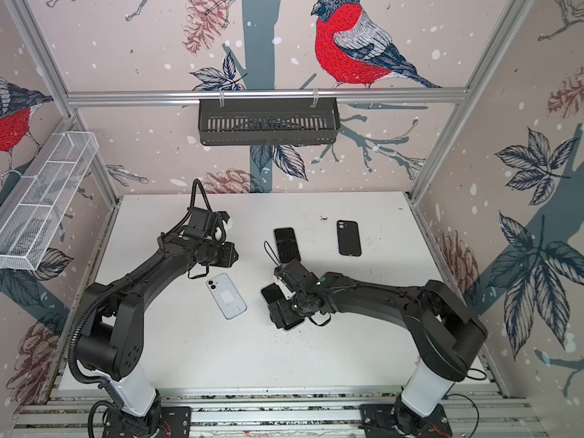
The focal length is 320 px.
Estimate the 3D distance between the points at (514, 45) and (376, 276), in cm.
71.1
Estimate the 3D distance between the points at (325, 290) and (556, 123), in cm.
60.2
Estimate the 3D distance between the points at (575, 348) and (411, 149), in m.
0.696
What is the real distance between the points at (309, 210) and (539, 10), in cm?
78.0
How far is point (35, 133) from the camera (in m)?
0.850
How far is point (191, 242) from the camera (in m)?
0.676
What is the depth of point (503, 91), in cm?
82.9
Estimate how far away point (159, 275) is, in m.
0.561
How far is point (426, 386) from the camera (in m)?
0.569
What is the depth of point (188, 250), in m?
0.645
